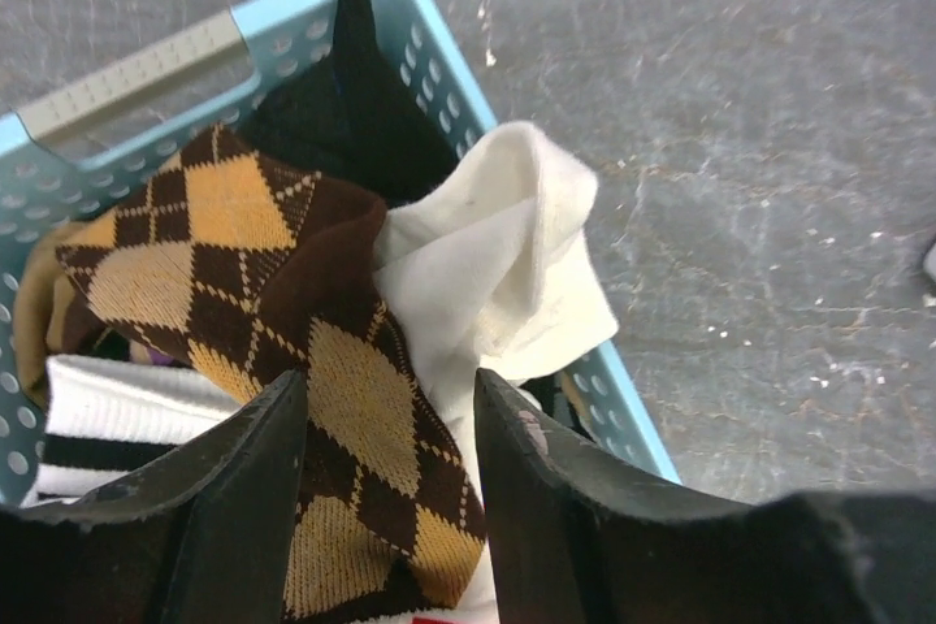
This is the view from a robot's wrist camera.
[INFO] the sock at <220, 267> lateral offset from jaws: Left: 50 mm
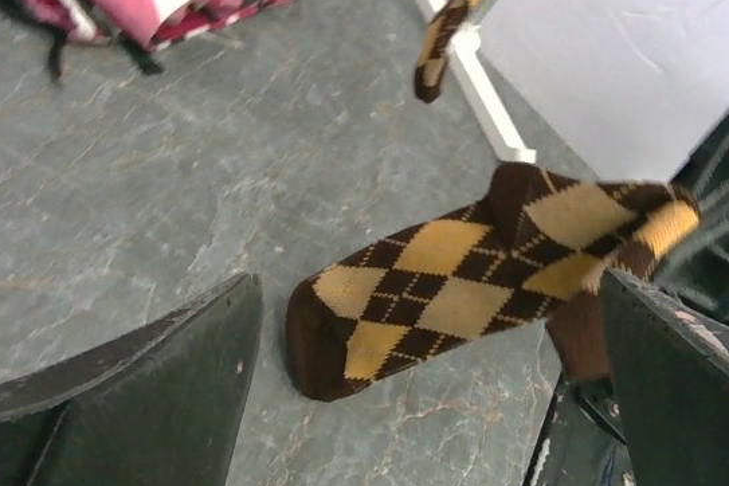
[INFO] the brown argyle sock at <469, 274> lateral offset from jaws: Right: 18 mm
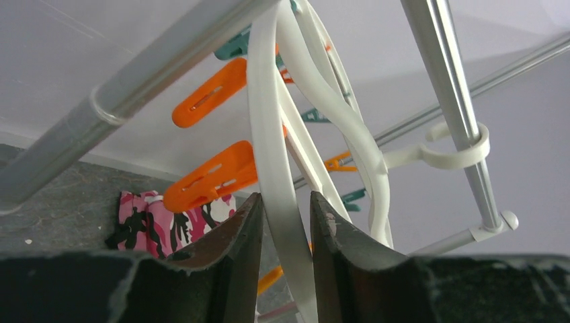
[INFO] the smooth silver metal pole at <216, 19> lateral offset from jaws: Left: 29 mm
